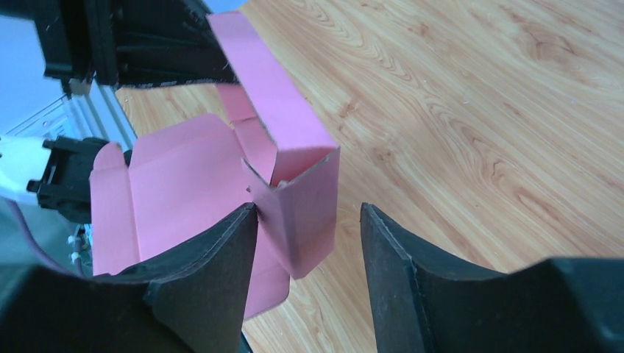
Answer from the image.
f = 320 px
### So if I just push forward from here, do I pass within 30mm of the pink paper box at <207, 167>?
no

